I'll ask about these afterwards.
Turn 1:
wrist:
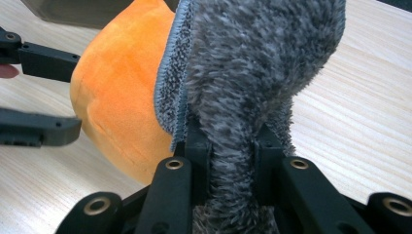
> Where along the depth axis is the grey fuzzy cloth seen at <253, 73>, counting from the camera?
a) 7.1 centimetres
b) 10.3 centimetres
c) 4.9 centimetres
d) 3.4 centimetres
a)
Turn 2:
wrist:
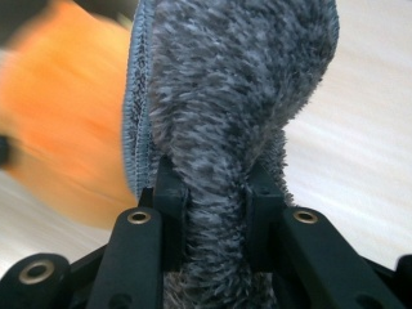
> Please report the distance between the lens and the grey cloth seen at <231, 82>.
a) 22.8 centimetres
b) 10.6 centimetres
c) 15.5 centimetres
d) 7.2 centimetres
d)
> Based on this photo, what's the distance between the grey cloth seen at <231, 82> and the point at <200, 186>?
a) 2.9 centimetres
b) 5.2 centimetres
a)
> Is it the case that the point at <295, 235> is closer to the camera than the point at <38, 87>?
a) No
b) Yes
b)
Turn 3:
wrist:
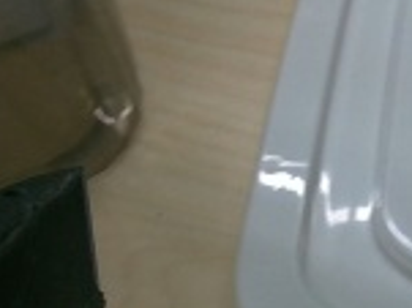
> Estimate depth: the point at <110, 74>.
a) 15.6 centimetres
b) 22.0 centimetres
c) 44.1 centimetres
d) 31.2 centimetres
b)
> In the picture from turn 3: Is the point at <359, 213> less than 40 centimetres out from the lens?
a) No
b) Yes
b)
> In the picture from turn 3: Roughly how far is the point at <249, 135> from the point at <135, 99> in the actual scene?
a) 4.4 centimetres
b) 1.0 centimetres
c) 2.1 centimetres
a)
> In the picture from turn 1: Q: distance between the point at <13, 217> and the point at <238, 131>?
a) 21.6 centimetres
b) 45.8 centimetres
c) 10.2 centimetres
a)
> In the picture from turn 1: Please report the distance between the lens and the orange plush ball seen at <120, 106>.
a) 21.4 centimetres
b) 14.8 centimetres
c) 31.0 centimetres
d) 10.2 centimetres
d)
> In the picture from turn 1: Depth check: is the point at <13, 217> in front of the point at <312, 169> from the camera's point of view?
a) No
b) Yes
a)
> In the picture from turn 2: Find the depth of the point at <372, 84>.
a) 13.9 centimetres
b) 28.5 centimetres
b)
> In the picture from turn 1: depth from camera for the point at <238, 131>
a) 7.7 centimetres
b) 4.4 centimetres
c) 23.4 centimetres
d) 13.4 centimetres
a)
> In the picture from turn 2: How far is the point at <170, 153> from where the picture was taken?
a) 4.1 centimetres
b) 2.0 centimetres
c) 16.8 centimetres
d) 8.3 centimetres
d)
